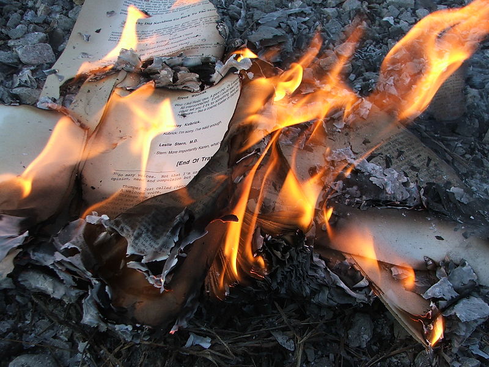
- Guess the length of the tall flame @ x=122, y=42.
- approximately 68 mm
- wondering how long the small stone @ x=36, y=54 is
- approximately 29 mm
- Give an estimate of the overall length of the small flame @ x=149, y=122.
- approximately 70 mm
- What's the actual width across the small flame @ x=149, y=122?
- approximately 27 mm
